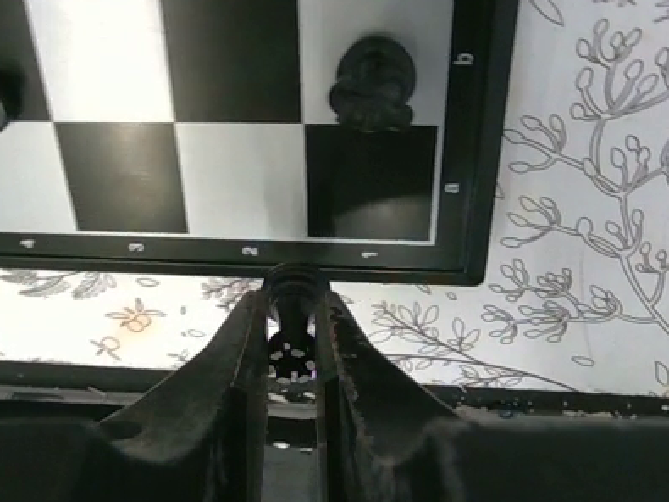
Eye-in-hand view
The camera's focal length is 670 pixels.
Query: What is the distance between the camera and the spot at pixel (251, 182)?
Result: That's 6.6 in.
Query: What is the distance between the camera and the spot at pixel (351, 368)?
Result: That's 4.0 in.
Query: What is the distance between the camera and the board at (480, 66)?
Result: That's 5.8 in.
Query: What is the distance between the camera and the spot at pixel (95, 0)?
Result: That's 5.7 in.
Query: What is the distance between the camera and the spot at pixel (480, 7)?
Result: That's 5.6 in.
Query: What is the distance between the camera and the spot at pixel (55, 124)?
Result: That's 6.3 in.
